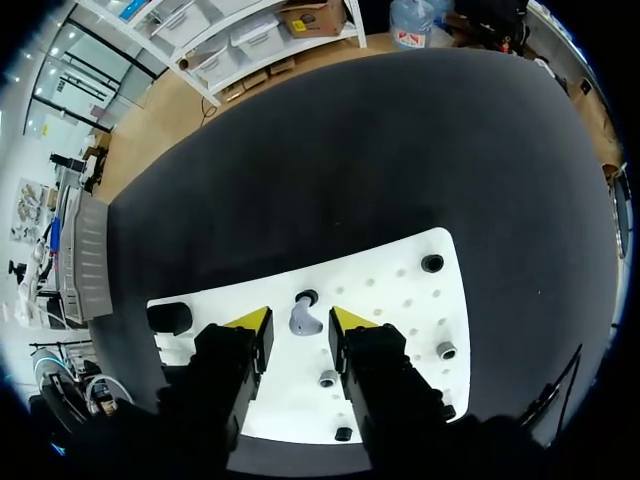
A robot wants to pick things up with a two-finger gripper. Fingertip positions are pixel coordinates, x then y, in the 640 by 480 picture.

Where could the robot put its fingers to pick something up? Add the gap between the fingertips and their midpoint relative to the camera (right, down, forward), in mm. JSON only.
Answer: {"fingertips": [[169, 290], [178, 341]], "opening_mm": 51, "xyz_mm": [-129, 80, 162]}

